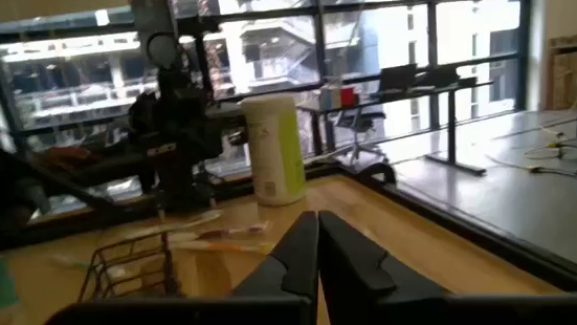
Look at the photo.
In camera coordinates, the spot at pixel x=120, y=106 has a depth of 3.18 m.
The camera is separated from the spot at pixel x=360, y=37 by 3.91 m.
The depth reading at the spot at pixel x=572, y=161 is 3.06 m.
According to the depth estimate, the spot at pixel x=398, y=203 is 0.60 m from the camera.
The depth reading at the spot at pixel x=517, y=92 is 4.61 m.
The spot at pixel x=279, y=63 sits 3.68 m from the camera.
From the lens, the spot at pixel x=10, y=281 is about 0.47 m away.
